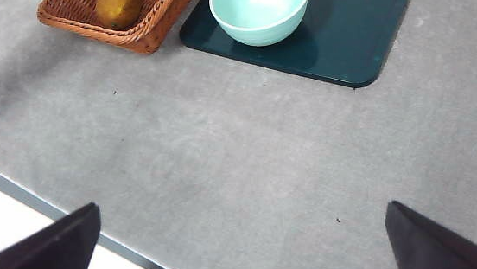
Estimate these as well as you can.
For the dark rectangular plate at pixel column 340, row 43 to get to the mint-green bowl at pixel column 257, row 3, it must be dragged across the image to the left.
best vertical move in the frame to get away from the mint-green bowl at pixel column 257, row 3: down
